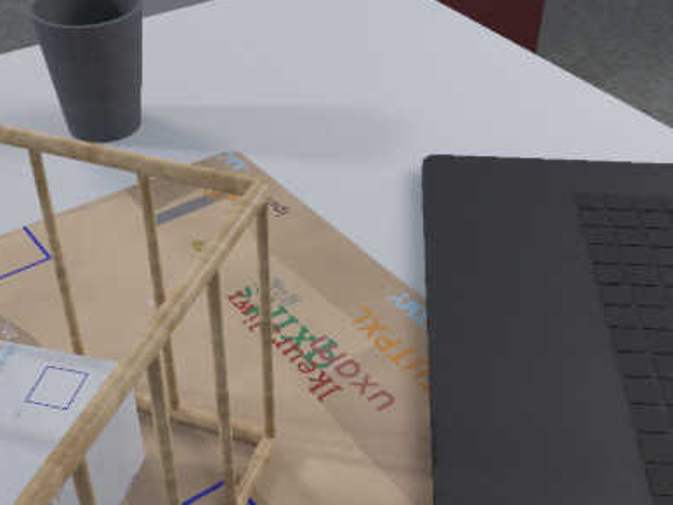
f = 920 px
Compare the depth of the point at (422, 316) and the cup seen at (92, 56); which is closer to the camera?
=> The point at (422, 316)
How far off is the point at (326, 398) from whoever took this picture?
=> 487 millimetres
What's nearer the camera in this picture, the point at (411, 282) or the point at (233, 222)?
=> The point at (233, 222)
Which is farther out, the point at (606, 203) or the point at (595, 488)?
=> The point at (606, 203)
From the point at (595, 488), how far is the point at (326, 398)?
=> 141 millimetres
